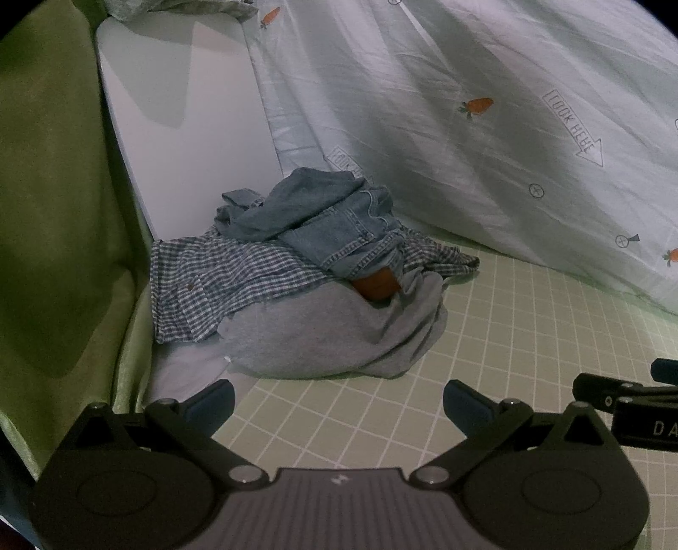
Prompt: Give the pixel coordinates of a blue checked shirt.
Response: x=212, y=275

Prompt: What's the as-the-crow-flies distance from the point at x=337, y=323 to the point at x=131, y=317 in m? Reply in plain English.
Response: The straight-line distance between the point at x=337, y=323 and the point at x=131, y=317 is 0.354 metres.

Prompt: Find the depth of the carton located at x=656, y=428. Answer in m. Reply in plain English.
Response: I don't see a carton.

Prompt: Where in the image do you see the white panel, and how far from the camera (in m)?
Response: x=183, y=105, 0.455 metres

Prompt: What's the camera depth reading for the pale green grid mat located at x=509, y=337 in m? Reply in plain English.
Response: The camera is separated from the pale green grid mat located at x=509, y=337 by 0.408 metres.

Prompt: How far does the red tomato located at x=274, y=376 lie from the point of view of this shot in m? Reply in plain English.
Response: I don't see any red tomato in this image.

